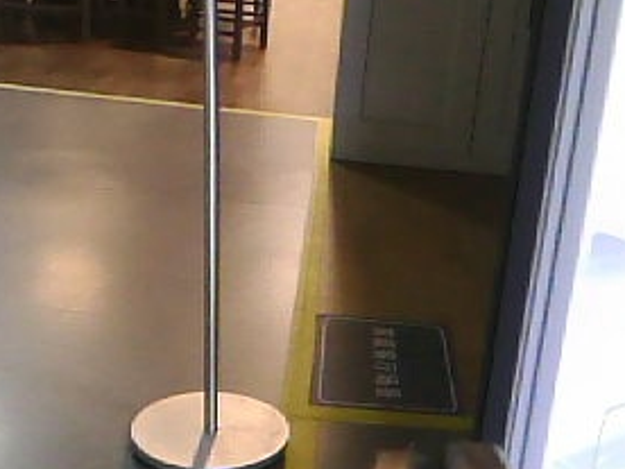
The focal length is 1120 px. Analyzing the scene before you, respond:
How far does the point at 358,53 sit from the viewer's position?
12.956ft

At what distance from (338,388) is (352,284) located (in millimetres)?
586

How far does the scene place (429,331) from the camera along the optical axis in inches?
100.60

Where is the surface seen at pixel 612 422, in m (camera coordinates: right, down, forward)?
(0.360, 0.227, 1.314)

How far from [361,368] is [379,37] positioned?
1.868 metres

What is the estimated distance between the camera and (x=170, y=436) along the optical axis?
2030 millimetres

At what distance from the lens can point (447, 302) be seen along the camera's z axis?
107.05 inches

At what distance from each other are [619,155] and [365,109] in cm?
290.4

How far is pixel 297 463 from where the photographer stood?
2033 millimetres

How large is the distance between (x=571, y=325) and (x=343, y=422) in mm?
1109

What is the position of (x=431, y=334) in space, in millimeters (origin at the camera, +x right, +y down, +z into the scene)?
(272, 230, 2540)

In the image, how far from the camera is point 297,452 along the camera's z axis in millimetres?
2074

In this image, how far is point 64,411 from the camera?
2.176 m

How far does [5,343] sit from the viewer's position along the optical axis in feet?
7.956

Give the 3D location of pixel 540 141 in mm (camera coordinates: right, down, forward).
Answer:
(228, -93, 1106)

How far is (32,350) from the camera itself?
2.405 metres
